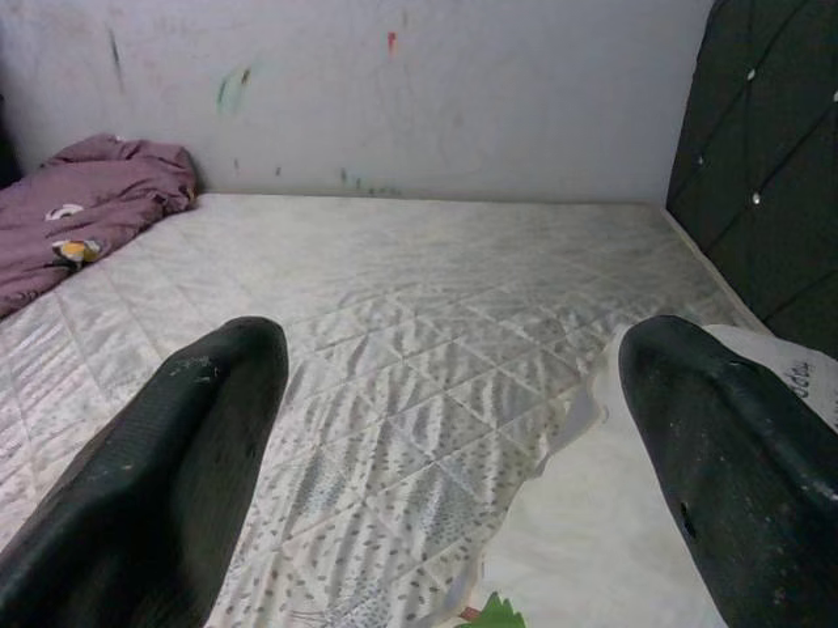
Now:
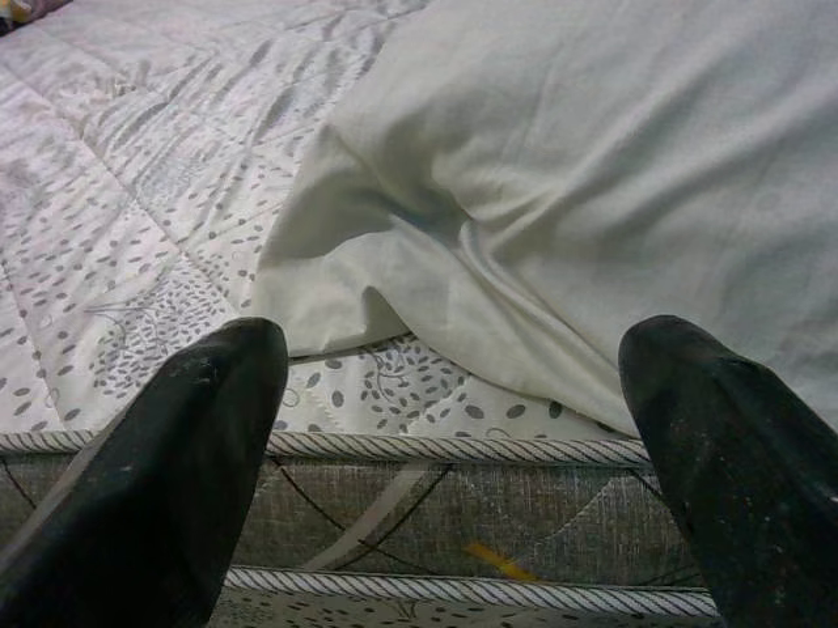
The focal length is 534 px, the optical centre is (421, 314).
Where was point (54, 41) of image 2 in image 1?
[116, 301]
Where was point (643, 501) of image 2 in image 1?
out of view
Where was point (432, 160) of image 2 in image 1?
out of view
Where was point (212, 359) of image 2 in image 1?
on the gripper
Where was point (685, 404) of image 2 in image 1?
on the gripper
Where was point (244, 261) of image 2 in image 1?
out of view
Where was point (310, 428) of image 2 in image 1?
out of view
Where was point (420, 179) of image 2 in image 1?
out of view
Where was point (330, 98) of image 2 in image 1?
[351, 479]
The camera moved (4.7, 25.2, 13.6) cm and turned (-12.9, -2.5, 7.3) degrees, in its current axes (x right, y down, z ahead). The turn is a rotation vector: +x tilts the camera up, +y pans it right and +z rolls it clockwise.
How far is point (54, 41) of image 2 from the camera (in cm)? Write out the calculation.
In image 1: (116, 301)
Lens distortion: small
Without the rotation = (116, 301) rotated by (12.9, 2.5, -7.3) degrees = (133, 218)
Disparity in y = 218 − 41 = 177 px
Pixels from centre = 218 − 314 = -96 px
Depth = (focal length × move down − pixels from centre × move ahead) / disparity = (534 × 25.2 − (-96) × 13.6) / 177 = (13456.8 − (-1305.6)) / 177 = 14762.4 / 177 = 83.4 cm
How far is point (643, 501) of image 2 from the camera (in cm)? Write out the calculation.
In image 1: out of view, so can't triangulate
Depth ≈ 19.7 cm
